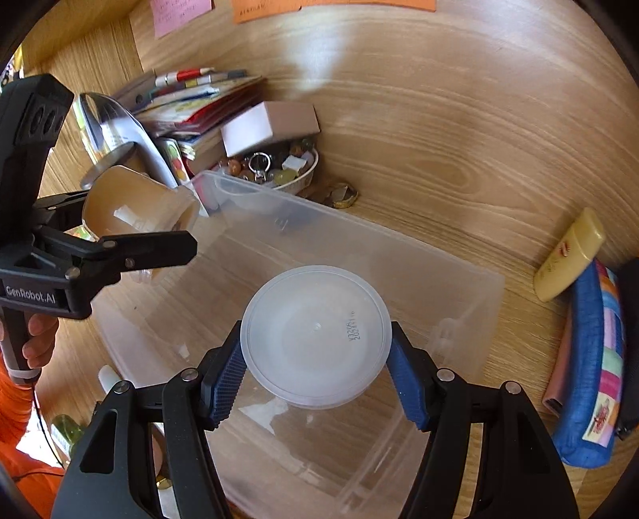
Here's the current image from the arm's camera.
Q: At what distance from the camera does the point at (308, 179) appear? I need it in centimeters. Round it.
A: 23 centimeters
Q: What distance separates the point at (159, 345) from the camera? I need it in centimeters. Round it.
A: 18 centimeters
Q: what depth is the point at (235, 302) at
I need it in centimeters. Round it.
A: 21 centimeters
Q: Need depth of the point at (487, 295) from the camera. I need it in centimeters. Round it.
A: 11 centimeters
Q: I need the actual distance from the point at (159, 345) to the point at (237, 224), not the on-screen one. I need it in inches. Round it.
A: 6 inches
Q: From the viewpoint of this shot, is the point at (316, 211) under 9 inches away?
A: Yes
